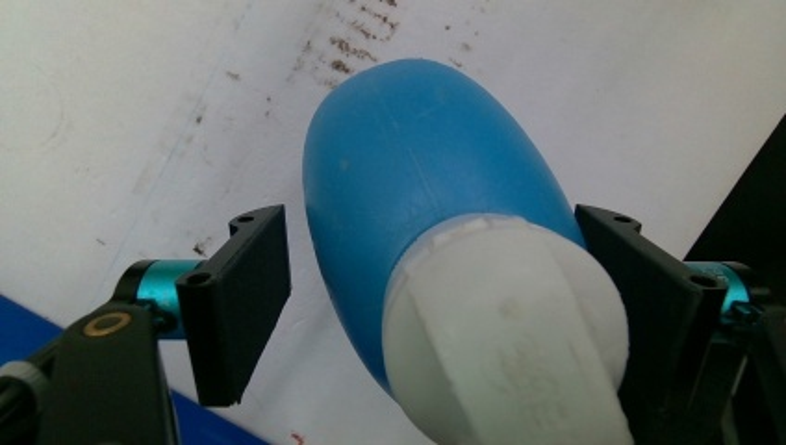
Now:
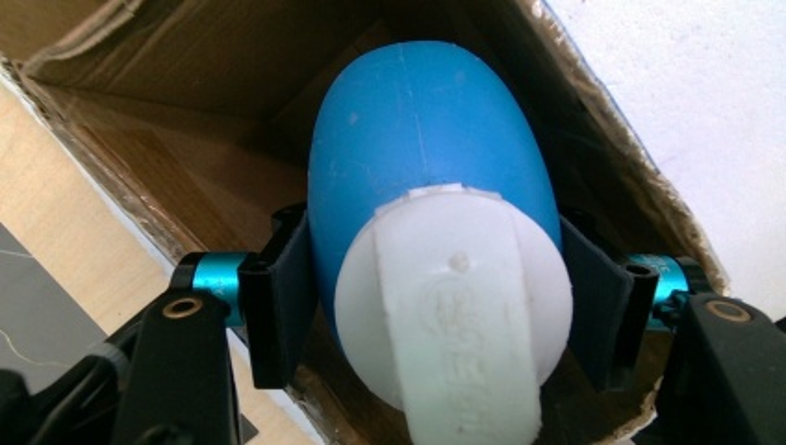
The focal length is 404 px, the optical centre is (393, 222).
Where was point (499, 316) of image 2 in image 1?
moved
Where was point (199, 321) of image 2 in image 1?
on the gripper
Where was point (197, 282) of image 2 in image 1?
on the gripper
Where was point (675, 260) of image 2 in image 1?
on the gripper
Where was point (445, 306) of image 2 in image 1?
moved
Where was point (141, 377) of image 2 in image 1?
on the gripper
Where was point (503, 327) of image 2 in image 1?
moved
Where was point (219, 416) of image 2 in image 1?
on the gripper
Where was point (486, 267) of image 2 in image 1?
moved
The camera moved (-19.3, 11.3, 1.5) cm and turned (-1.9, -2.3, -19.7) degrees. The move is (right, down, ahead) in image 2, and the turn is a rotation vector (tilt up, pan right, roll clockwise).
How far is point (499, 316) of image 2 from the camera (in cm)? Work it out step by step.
In image 1: it moved, so can't triangulate
Depth ~ 5.5 cm
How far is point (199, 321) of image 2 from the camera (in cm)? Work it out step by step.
In image 1: it moves with the camera, so can't triangulate
Depth ~ 6.5 cm
